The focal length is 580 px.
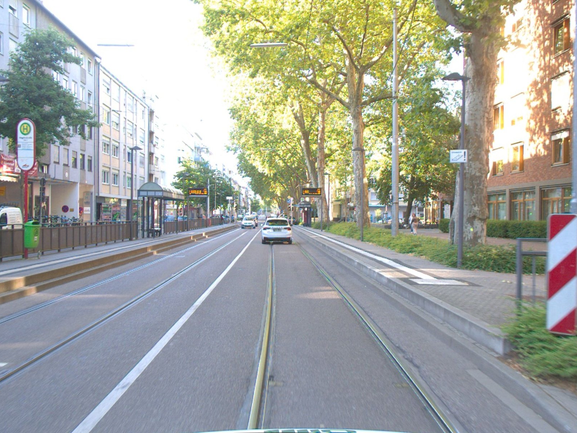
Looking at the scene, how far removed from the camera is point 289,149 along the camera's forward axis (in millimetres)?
79614

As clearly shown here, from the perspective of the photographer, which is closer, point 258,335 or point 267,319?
point 258,335

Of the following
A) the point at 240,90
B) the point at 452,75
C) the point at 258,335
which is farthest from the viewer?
the point at 240,90

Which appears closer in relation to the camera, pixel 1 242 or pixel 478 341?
pixel 478 341

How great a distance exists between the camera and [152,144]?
3033 inches

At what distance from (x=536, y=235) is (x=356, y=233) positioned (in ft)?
32.1

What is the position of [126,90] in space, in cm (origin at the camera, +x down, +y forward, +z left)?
(-1324, 6361, 1782)

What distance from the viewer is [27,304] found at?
9.84 m

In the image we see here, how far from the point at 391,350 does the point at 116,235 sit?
22151 mm

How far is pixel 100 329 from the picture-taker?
7823 millimetres

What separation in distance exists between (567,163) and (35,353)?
3226 centimetres

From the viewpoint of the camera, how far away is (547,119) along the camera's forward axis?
3494 centimetres

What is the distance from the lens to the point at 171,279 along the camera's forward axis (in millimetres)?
14437

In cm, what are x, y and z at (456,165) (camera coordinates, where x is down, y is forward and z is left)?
(-131, 1568, -450)

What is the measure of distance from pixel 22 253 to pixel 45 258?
2.18ft

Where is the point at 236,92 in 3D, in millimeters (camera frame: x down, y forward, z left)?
(-10849, 53441, 4767)

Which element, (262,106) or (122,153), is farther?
(122,153)

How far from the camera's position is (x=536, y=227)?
105 ft

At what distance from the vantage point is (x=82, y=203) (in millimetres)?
52919

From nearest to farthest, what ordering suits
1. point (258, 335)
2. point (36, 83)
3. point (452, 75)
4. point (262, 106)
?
point (258, 335) → point (452, 75) → point (36, 83) → point (262, 106)

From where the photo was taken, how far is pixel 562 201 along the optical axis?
110 ft

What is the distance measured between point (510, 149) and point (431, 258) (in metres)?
27.4

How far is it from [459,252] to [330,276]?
3291 mm
